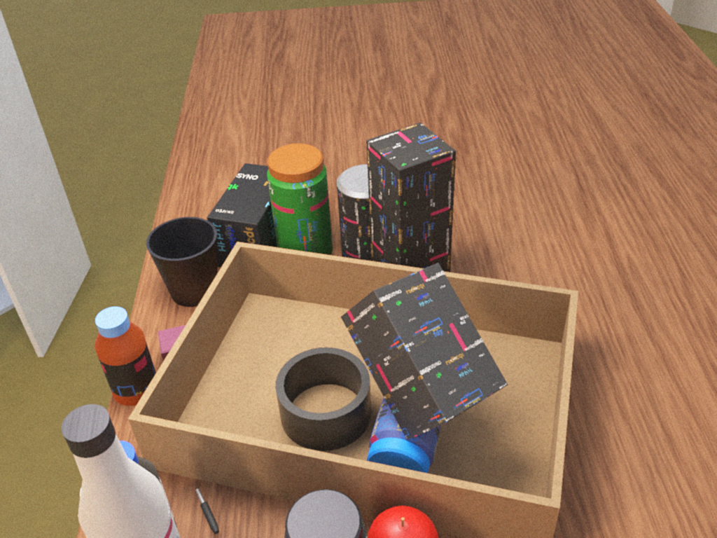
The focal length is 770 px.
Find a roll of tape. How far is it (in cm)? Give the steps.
Location: (321, 373)
Edge pixels: (278, 401), (370, 396)
Apparent span = √((370 - 278)² + (401 - 396)²) = 92 px
Physical span ≈ 8.8 cm
Distance = focal length · physical span / apparent span = 770 · 8.8 / 92 = 73.7 cm
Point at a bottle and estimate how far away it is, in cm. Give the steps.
Location: (123, 356)
Edge pixels: (100, 364), (147, 347)
Apparent span = √((147 - 100)² + (364 - 347)²) = 50 px
Physical span ≈ 4.7 cm
Distance = focal length · physical span / apparent span = 770 · 4.7 / 50 = 72.4 cm
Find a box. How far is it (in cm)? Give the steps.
Location: (423, 350)
Edge pixels: (386, 284), (458, 414)
Apparent span = √((458 - 386)² + (414 - 284)²) = 149 px
Physical span ≈ 12.4 cm
Distance = focal length · physical span / apparent span = 770 · 12.4 / 149 = 64.1 cm
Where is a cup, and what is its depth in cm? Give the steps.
Location: (181, 244)
Edge pixels: (160, 274), (216, 246)
Apparent span = √((216 - 160)² + (274 - 246)²) = 63 px
Physical span ≈ 7.2 cm
Distance = focal length · physical span / apparent span = 770 · 7.2 / 63 = 88.0 cm
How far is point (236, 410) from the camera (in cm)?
78.5
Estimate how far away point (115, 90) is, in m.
3.010
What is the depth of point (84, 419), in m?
0.494
